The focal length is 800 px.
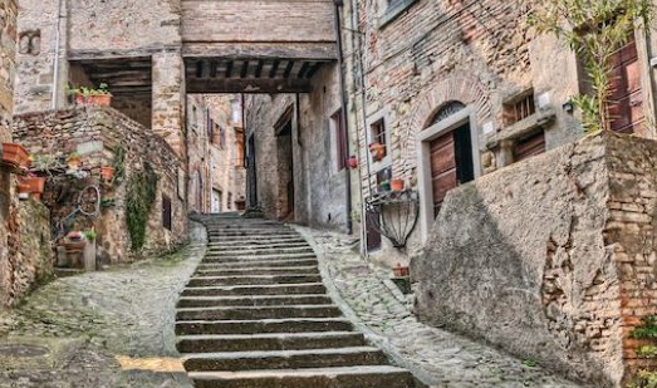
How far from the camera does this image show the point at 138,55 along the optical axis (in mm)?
16709

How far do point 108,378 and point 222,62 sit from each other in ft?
37.4

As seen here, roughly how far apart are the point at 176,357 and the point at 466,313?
3029 mm

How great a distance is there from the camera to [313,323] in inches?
329

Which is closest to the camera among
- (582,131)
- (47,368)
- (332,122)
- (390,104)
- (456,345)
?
(47,368)

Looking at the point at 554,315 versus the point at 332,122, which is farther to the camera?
the point at 332,122

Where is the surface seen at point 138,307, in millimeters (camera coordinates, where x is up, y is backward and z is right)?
(-1269, -8931, -2127)

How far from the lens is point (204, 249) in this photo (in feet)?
45.0

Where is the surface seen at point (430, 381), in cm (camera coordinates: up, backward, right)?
(-159, -681, 86)

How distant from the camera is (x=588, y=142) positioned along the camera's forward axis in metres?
7.05

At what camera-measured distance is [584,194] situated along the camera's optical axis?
700 centimetres

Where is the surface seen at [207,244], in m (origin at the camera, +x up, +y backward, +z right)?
(-0.91, -14.48, -2.19)

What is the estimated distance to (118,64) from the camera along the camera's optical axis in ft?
56.6

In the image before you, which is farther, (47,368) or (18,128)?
(18,128)

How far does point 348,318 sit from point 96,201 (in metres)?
4.51

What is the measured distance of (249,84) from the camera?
18615 mm

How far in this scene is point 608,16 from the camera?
930 cm

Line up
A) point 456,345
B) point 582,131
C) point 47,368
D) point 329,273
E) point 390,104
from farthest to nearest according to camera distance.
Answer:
point 390,104 > point 329,273 > point 582,131 > point 456,345 > point 47,368

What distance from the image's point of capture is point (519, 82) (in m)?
10.7

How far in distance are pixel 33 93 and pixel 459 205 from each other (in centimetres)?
1115

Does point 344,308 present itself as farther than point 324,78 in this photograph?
No

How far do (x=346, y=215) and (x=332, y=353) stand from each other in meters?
8.30

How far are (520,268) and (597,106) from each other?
2140mm
